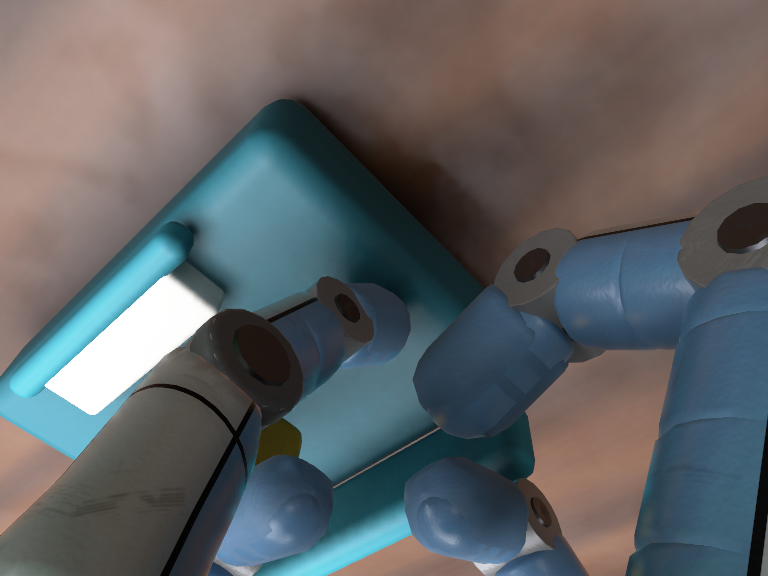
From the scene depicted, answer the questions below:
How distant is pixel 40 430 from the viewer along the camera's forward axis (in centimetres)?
15.9

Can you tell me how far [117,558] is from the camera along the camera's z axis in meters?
0.048

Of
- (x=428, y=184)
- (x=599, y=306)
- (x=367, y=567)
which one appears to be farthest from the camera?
(x=367, y=567)

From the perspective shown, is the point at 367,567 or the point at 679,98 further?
the point at 367,567

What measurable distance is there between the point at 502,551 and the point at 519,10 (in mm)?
98

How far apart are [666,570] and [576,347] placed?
4.1 cm

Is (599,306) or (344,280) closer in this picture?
(599,306)

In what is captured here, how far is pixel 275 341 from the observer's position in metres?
0.081

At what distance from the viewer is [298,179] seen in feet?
0.378

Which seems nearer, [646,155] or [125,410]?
[125,410]

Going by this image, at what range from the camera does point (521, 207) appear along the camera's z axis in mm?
144

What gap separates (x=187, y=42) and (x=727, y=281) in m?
0.110

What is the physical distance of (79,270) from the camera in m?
0.162

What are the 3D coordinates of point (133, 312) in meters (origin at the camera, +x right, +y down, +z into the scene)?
(-0.049, 0.005, 0.124)

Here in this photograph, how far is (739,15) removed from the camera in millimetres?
118

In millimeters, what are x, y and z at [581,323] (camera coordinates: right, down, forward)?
(24, 4, 77)

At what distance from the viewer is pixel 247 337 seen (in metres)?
0.077

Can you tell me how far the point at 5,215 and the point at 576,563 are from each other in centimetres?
14.8

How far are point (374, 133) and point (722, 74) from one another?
70 millimetres

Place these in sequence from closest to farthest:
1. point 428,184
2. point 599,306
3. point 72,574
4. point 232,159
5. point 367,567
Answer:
point 72,574 → point 599,306 → point 232,159 → point 428,184 → point 367,567

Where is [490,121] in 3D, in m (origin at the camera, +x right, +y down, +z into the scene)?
(0.022, -0.035, 0.133)

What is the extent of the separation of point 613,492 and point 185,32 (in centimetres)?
17.6

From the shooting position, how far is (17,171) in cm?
14.6
